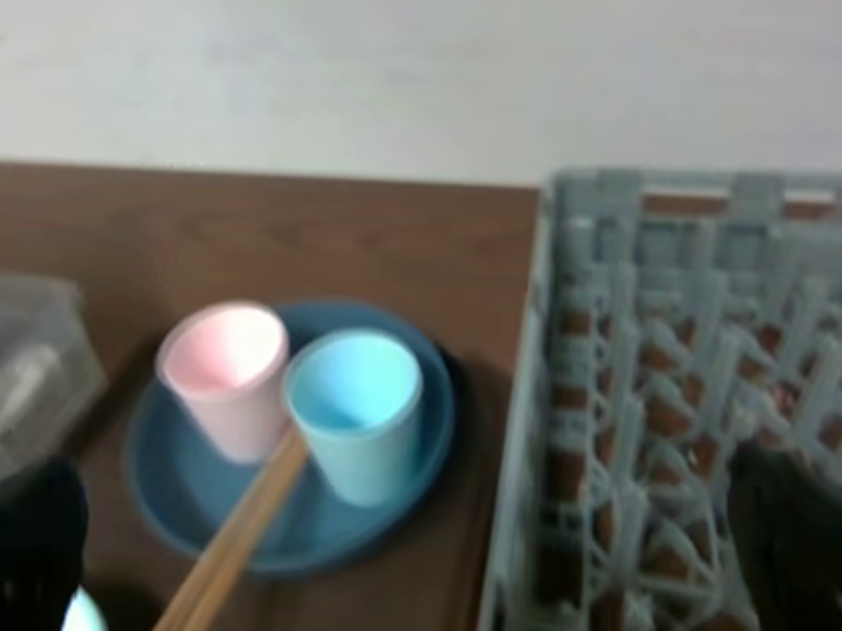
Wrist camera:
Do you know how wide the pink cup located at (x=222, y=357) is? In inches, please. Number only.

2.7

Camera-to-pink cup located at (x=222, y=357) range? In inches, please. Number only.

16.8

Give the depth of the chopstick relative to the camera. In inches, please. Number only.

12.3

